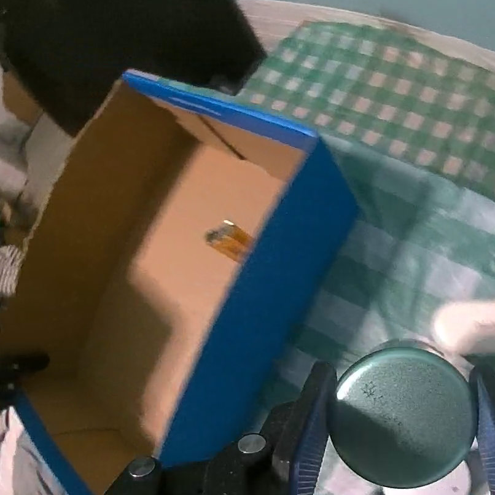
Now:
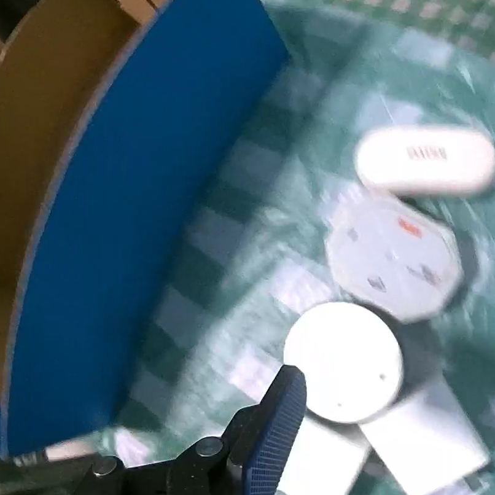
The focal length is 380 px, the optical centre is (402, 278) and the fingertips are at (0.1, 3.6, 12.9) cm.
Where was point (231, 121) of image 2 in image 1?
[316, 273]
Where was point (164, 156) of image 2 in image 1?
[268, 319]
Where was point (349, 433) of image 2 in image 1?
out of view
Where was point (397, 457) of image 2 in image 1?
out of view
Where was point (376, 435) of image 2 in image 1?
out of view
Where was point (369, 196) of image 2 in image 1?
[444, 357]
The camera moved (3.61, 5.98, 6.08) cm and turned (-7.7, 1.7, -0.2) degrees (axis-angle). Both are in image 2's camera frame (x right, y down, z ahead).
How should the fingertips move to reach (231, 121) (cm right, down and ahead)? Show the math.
Match in image 1: (316, 273)
Lens distortion: too large to triangulate
Estimated depth ≈ 20.8 cm
Right of the camera ≈ -10.8 cm
Down from the camera ≈ -9.9 cm
Offset = (right, down, depth) - fingertips = (-10.8, -9.9, 20.8) - (0.1, 3.6, 12.9) = (-10.9, -13.5, 7.9) cm
Is that point where the fingertips would close? no
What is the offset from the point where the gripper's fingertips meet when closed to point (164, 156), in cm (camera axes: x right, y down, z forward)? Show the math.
Match in image 1: (268, 319)
Lens distortion: too large to triangulate
Estimated depth ≈ 16.7 cm
Right of the camera ≈ -12.8 cm
Down from the camera ≈ -6.6 cm
Offset = (right, down, depth) - fingertips = (-12.8, -6.6, 16.7) - (0.1, 3.6, 12.9) = (-12.9, -10.2, 3.8) cm
Is that point where the fingertips would close? no
